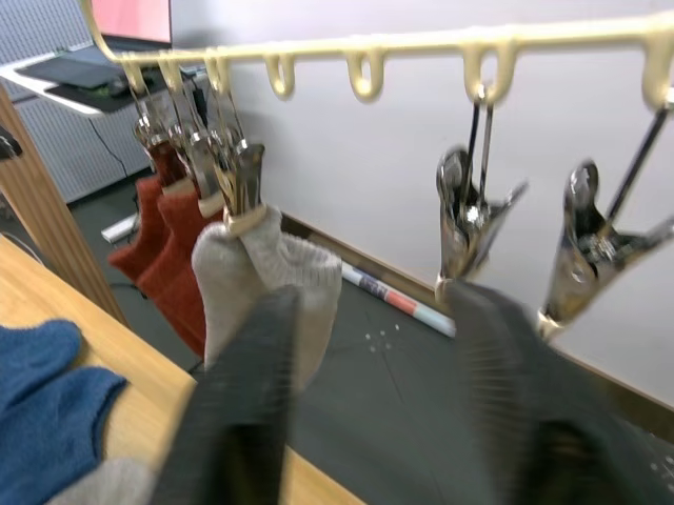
Question: What depth would a depth sensor at the camera report for the surface at 160,421, in centimeters? A rough figure will do.
Answer: 33

Question: Give me the depth of the surface at 44,89. Measure in centimeters. A rough figure will do.
Answer: 98

Question: Given the surface at 275,215 and the surface at 84,336, return the one closer to the camera.
Answer: surface at 275,215

Question: How far off is the surface at 424,312 from whoever took this picture, in centimeters? A rough figure will do.
Answer: 119

Question: The surface at 30,278 — depth, in centimeters? A rough figure will do.
Answer: 45

Question: Estimate how far from the lens the surface at 277,484 is. Measure in centimeters. A rough figure will do.
Answer: 7

Question: I'd like to know the distance between the surface at 275,215 and the surface at 84,336. Measure in centimeters. A rough figure will do.
Answer: 27

